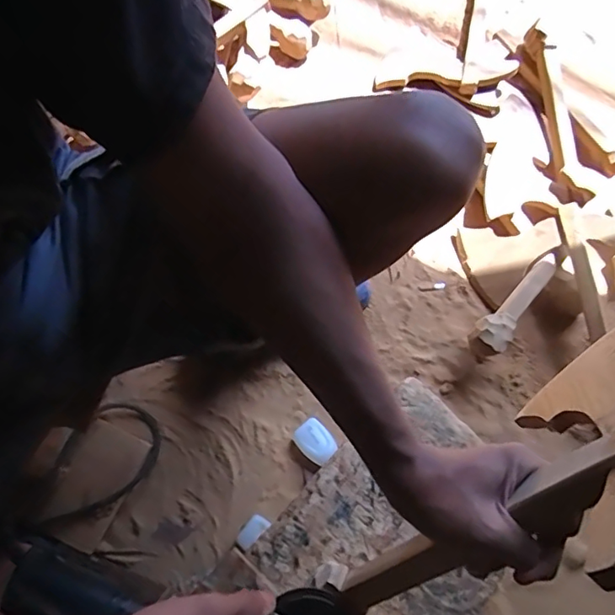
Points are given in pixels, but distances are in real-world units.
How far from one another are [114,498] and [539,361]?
0.627 meters

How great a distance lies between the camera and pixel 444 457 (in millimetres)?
359

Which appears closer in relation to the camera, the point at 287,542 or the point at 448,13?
the point at 287,542

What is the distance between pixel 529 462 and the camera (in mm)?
351

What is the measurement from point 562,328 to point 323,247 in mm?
589

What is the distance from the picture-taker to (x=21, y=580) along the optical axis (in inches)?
14.59

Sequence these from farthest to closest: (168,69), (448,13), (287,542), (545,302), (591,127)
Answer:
(448,13), (591,127), (545,302), (287,542), (168,69)

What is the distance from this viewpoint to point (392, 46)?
1.025 m

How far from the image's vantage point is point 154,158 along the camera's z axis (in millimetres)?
278

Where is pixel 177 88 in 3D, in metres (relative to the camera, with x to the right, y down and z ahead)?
(-0.061, -0.104, 0.248)

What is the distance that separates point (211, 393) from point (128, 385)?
11.8 cm

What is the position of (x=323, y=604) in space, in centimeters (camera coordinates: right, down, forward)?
(1.4, 25.9, 45.1)

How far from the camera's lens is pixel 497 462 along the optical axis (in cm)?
35.4

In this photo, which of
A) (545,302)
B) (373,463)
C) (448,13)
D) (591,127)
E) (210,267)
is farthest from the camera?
(448,13)

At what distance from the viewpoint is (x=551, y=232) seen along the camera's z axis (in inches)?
29.85

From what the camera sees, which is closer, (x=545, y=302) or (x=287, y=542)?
(x=287, y=542)

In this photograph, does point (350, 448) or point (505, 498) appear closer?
point (505, 498)

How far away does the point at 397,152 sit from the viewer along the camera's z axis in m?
0.327

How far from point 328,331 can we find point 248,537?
42.8 cm

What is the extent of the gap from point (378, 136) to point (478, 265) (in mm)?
526

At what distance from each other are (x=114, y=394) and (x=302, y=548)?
14.07 inches

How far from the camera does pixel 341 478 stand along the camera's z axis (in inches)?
21.82

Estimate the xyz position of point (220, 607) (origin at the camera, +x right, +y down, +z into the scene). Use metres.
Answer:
(-0.060, 0.206, 0.357)
